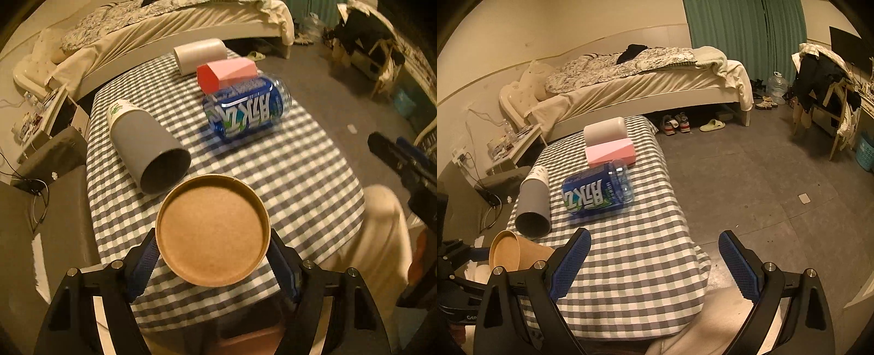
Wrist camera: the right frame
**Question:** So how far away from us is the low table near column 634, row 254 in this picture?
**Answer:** The depth is 21.1 centimeters.

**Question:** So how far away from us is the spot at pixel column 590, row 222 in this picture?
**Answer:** The depth is 26.2 centimeters.

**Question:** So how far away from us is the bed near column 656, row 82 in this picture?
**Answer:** The depth is 108.1 centimeters.

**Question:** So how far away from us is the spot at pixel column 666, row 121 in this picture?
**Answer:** The depth is 139.1 centimeters.

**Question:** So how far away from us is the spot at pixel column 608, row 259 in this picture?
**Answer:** The depth is 21.0 centimeters.

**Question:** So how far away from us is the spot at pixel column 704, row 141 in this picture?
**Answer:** The depth is 127.5 centimeters.

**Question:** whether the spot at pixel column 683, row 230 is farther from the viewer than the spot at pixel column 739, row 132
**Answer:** No

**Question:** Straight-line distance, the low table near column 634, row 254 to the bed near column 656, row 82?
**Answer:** The distance is about 120.9 centimeters.

